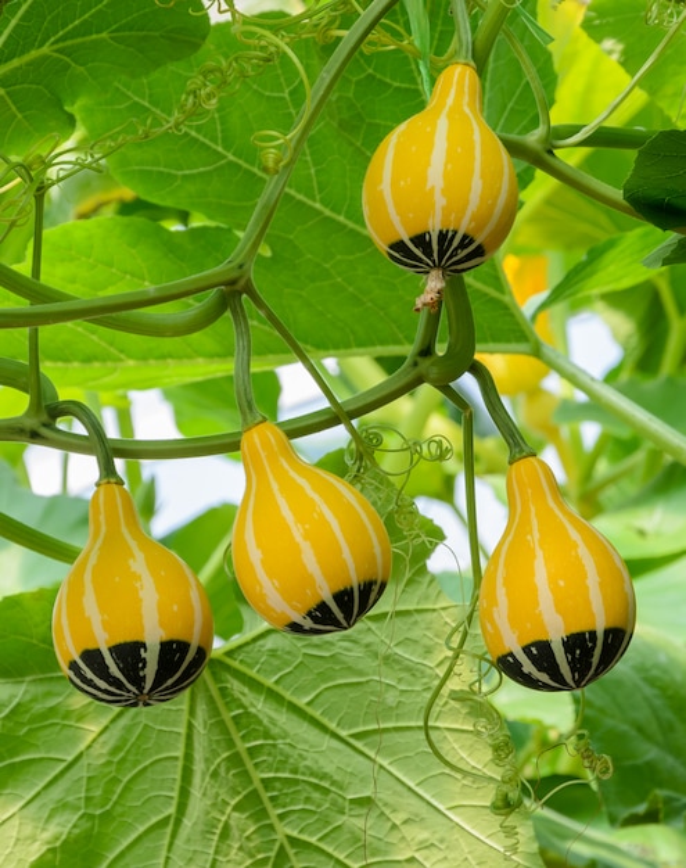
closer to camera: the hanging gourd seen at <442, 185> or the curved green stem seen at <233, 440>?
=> The hanging gourd.
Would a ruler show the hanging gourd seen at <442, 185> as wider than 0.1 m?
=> No.
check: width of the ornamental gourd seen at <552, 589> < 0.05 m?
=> No.
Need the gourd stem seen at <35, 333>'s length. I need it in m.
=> 0.113 m.
